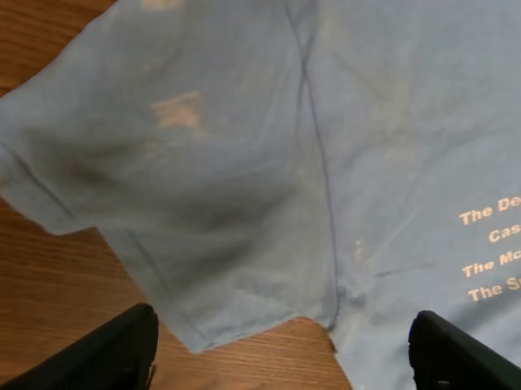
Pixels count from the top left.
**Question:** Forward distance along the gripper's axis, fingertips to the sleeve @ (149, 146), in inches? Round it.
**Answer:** About 4 inches.

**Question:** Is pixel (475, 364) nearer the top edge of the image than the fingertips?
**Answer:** No.

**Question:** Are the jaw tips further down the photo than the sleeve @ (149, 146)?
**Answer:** Yes.

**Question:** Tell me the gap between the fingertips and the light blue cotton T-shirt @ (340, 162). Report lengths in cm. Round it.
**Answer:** 12 centimetres.

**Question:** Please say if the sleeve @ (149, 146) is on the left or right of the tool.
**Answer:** Left for the sleeve @ (149, 146).

